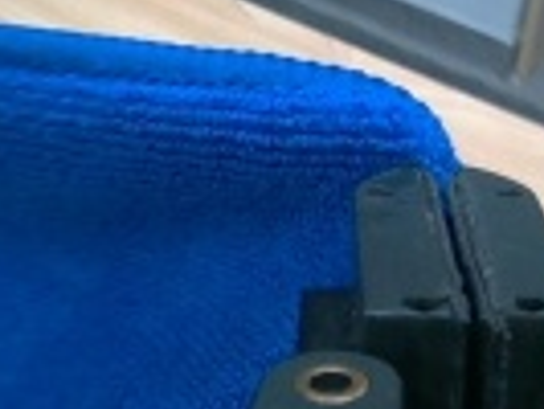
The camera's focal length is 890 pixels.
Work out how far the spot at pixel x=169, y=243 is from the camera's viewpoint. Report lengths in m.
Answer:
Roughly 0.127 meters
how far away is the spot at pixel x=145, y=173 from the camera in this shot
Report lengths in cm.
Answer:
Roughly 11.9 centimeters
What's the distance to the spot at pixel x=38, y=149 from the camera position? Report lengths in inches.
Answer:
Roughly 4.7 inches
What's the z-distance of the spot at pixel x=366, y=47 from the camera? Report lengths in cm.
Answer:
Roughly 176.6 centimeters
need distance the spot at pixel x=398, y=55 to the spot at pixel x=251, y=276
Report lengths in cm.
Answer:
Roughly 166.1 centimeters
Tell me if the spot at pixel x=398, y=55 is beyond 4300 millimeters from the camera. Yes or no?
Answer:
No
